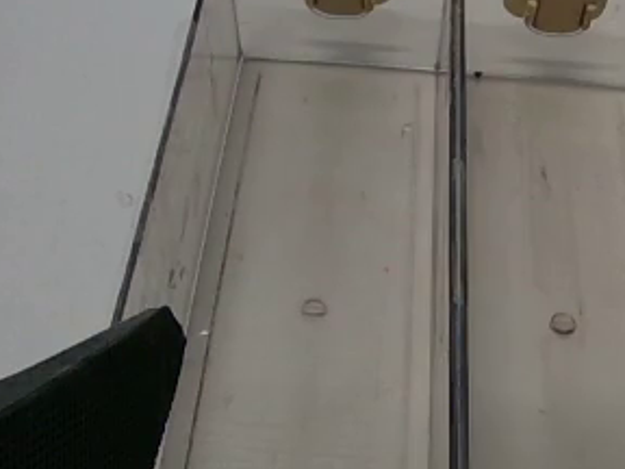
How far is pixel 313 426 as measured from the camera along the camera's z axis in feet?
0.797

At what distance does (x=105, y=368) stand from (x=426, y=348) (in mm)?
143

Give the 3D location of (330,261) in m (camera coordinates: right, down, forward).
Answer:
(0.006, 0.009, 0.275)

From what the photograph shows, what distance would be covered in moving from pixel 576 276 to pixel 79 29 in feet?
0.688

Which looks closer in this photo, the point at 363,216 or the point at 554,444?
the point at 554,444

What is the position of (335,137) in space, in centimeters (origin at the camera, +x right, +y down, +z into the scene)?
(0.9, -3.4, 30.7)

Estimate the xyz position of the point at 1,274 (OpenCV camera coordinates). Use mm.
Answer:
(-94, 12, 276)

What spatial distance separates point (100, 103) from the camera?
0.319 m

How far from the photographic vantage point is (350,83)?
32.2cm

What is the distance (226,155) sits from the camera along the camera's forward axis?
30.3 centimetres

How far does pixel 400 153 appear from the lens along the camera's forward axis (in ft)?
0.989

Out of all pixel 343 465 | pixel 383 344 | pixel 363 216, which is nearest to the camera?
pixel 343 465

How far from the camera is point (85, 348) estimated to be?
0.433ft

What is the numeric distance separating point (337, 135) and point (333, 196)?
0.028 meters

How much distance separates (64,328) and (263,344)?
0.193ft

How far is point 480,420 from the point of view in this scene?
24.2 centimetres

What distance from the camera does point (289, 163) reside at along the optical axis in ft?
0.982

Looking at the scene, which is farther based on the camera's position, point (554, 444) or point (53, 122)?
point (53, 122)

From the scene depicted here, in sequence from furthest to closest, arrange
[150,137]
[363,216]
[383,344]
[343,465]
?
[150,137] > [363,216] > [383,344] > [343,465]

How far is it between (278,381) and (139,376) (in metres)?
0.113

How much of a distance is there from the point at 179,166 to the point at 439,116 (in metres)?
0.111

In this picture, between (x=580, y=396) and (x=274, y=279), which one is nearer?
(x=580, y=396)

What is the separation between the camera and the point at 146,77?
1.070 ft
